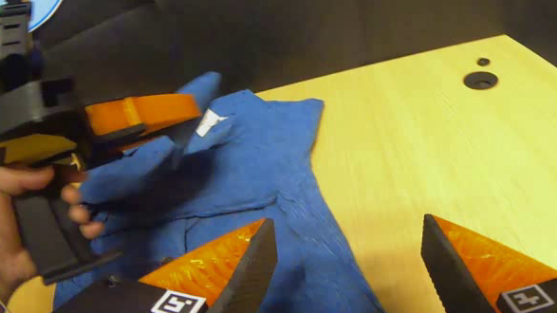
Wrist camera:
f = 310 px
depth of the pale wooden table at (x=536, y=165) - 8.8 inches
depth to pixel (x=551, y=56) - 16.7 inches
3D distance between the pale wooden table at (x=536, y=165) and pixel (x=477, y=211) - 3.5 inches
